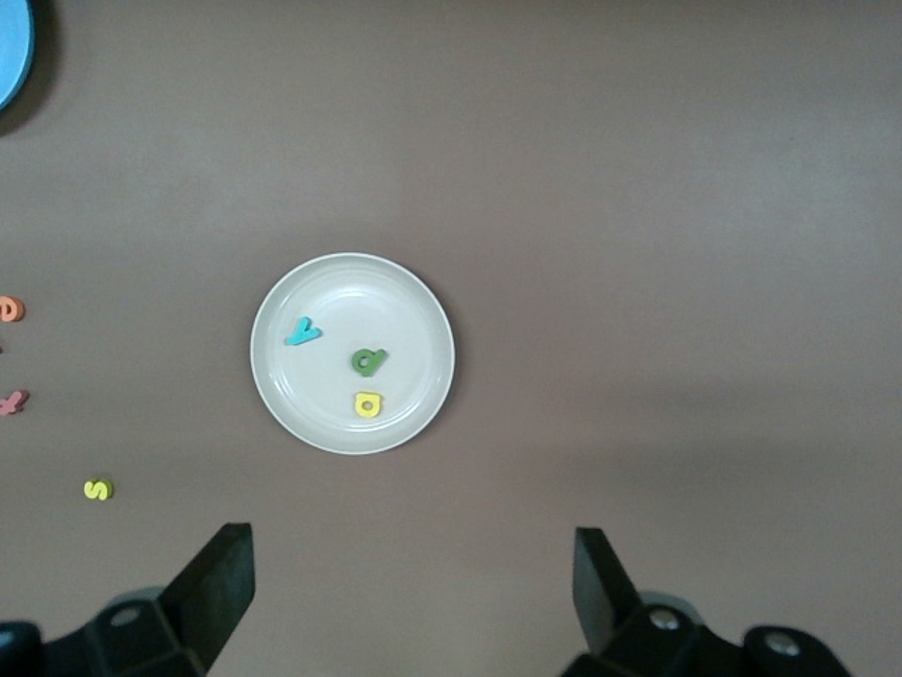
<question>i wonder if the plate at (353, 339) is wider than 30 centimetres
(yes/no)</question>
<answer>No.</answer>
